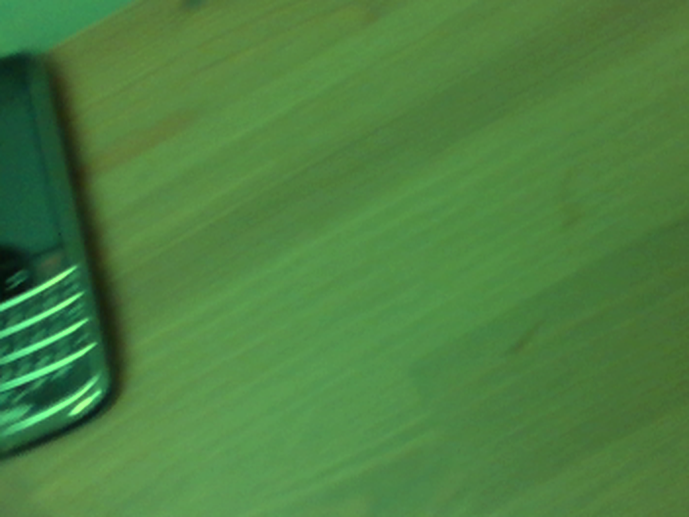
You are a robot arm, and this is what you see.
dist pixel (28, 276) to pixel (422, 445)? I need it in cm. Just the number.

14.3

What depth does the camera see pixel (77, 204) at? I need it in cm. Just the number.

41.2

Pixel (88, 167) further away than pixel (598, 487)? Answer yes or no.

Yes

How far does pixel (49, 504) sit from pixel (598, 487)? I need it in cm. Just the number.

17.4

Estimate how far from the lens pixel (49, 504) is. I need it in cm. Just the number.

39.1

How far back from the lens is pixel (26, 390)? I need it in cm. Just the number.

39.8

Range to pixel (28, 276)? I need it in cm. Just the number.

40.4

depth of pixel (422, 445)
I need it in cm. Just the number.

36.7

